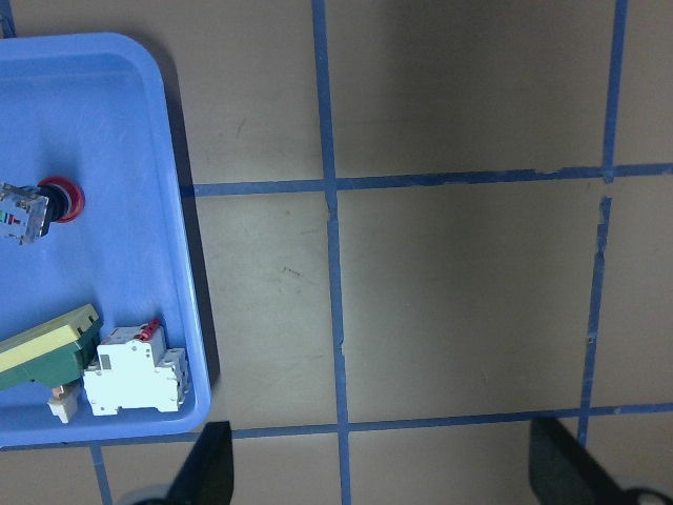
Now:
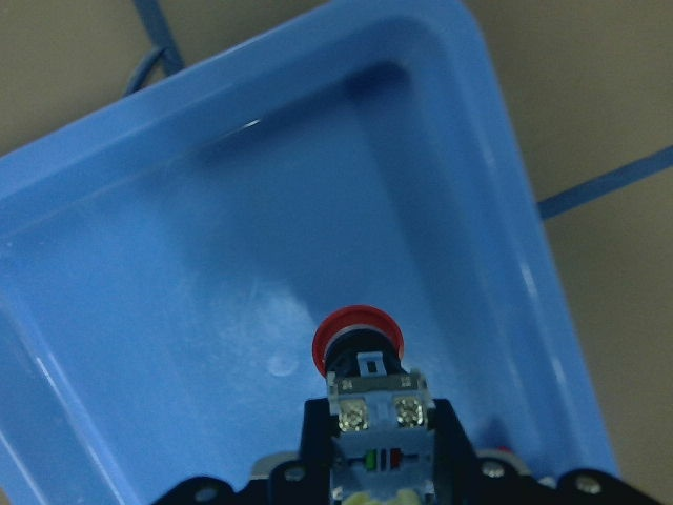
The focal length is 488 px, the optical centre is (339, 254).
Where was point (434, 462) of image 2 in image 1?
on the gripper
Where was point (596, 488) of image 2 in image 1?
on the gripper
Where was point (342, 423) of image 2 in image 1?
moved
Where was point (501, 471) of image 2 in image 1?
on the gripper
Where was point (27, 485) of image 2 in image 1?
out of view
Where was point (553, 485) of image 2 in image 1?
on the gripper
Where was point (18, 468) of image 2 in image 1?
out of view
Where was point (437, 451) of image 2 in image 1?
on the gripper
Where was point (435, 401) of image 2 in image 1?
on the gripper
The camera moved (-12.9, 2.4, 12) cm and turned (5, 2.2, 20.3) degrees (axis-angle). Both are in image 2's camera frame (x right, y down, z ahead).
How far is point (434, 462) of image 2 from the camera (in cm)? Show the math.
Same point in image 1: it moves with the camera, so can't triangulate
Estimated depth ≈ 12.5 cm
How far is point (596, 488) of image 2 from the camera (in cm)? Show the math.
Same point in image 1: it moves with the camera, so can't triangulate
Estimated depth ≈ 10.3 cm
